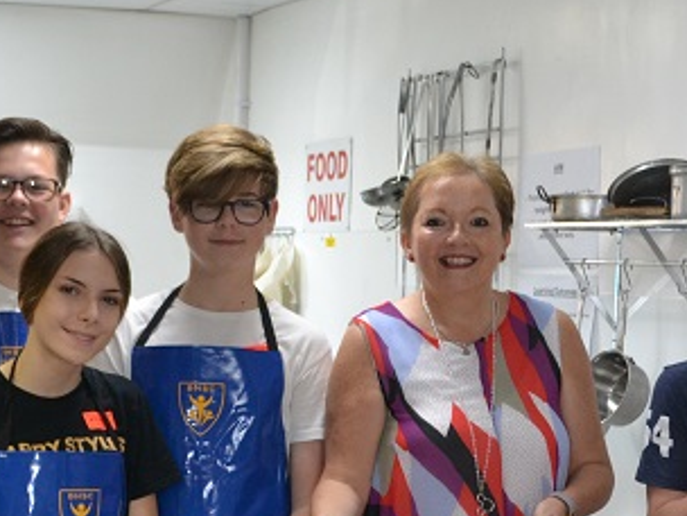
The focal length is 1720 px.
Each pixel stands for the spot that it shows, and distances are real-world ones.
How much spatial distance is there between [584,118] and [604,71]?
5.4 inches

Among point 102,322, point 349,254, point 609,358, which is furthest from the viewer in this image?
point 349,254

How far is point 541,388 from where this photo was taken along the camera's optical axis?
2.32 metres

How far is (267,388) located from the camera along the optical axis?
7.36ft

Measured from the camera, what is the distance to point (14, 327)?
235cm

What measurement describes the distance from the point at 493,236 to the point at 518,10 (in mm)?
2522

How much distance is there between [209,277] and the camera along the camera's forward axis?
7.53 ft

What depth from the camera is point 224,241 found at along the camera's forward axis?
2240mm

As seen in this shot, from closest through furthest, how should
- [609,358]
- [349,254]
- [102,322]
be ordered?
[102,322] → [609,358] → [349,254]

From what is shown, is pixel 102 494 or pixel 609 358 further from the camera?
pixel 609 358

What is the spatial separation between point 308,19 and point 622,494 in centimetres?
243

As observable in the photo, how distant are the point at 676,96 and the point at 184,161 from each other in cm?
210

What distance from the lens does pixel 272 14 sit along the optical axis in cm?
638

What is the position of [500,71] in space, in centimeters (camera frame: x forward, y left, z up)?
(477, -43, 51)

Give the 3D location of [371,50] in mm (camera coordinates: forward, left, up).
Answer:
(5538, -88, 655)

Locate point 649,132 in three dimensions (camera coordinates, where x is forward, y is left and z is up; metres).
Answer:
(4.17, -0.73, 0.30)

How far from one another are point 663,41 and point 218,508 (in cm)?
228

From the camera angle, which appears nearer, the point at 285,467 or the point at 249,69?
the point at 285,467

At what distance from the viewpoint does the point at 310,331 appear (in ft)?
7.63

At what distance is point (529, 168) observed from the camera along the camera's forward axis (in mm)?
4638

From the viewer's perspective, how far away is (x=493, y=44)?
15.8 feet

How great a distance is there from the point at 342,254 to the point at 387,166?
0.44 meters

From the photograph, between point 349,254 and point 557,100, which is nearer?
point 557,100
